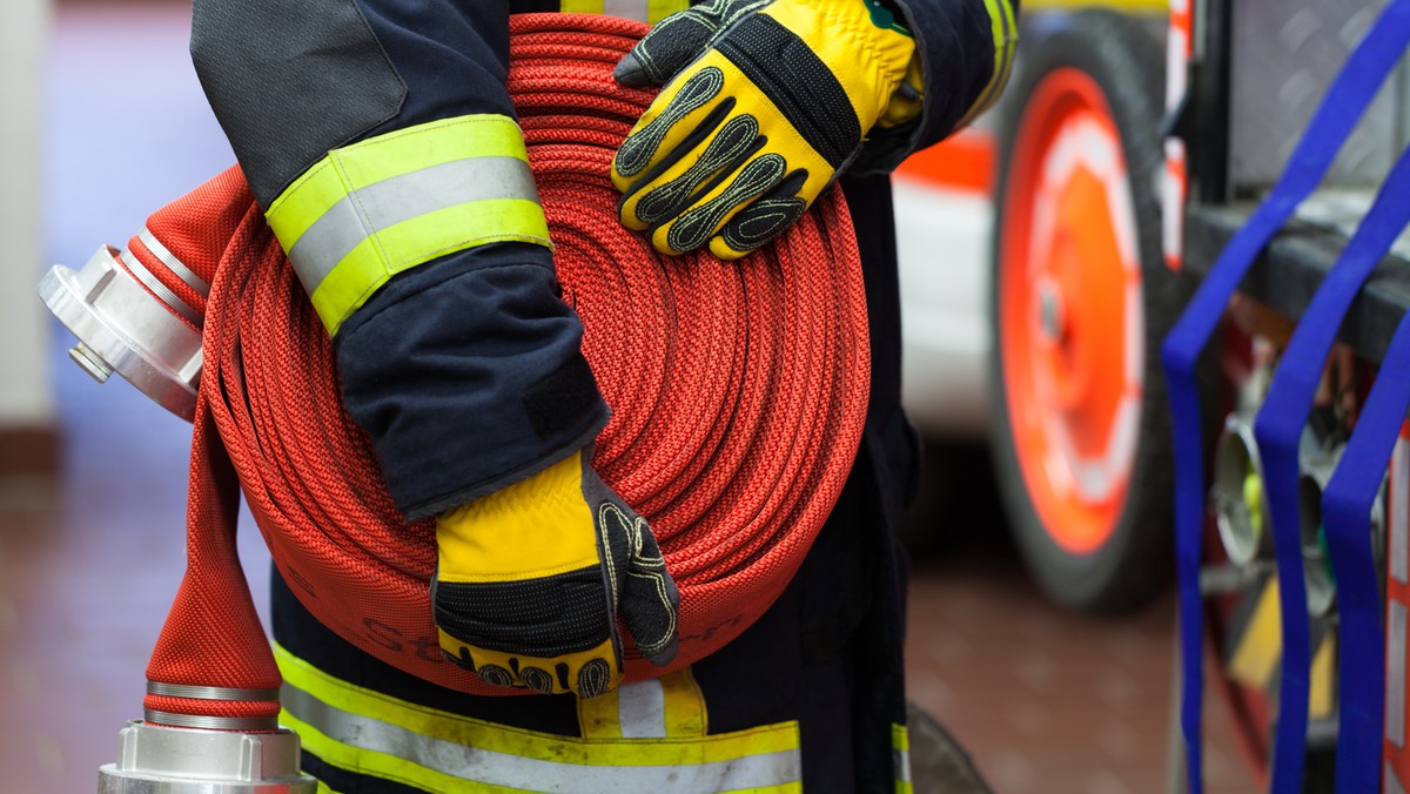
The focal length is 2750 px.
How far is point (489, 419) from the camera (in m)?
1.48
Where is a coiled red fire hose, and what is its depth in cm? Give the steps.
Position in the image: (651, 347)
Edges: (189, 517), (860, 290)
Span in the image = sqrt((860 - 189)^2 + (517 - 290)^2) = 708 px
Real span ≈ 41.3 cm
Distance = focal length * real span / span in the image = 2750 * 41.3 / 708 = 160.4 cm
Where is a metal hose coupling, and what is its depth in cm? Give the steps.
Position in the image: (127, 328)
Edges: (54, 266), (195, 394)
Span in the image = sqrt((195 - 54)^2 + (394 - 266)^2) = 190 px
Real span ≈ 11.2 cm
Distance = focal length * real span / span in the image = 2750 * 11.2 / 190 = 162.1 cm
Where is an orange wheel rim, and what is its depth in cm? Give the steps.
Position in the image: (1073, 309)
Edges: (1065, 68), (1078, 550)
Span in the image = sqrt((1078 - 1065)^2 + (550 - 68)^2) = 482 px
Real span ≈ 56.7 cm
Distance = focal length * real span / span in the image = 2750 * 56.7 / 482 = 323.5 cm
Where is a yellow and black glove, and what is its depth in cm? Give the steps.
Position in the image: (550, 583)
Edges: (437, 566), (677, 603)
Span in the image = sqrt((677 - 437)^2 + (603 - 566)^2) = 243 px
Real span ≈ 13.4 cm
Distance = focal length * real span / span in the image = 2750 * 13.4 / 243 = 151.6 cm
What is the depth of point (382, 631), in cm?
158.0
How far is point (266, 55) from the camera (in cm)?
152.1
